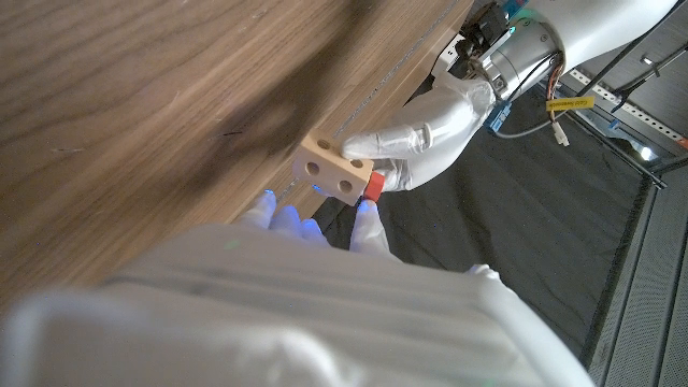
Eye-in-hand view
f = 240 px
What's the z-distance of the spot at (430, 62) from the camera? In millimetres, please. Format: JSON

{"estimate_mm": 770}

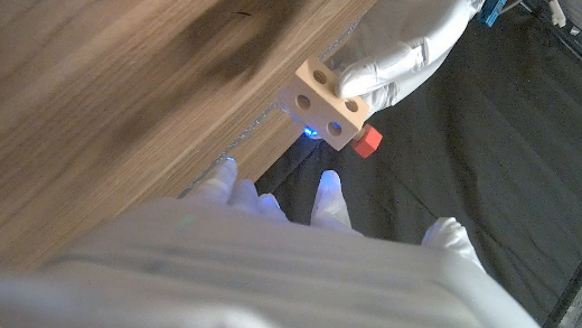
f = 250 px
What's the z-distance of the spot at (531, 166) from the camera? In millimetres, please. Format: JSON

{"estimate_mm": 710}

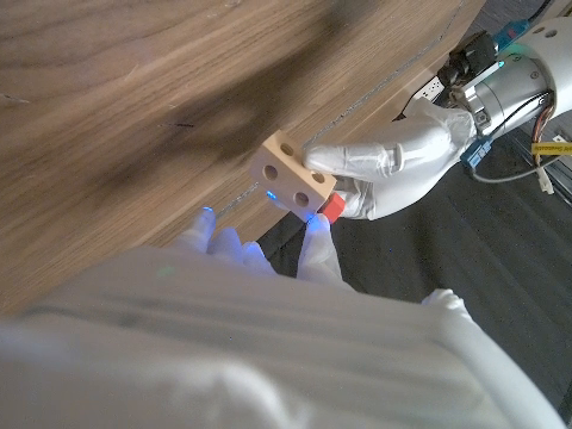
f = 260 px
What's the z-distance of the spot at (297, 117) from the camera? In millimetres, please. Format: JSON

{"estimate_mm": 385}

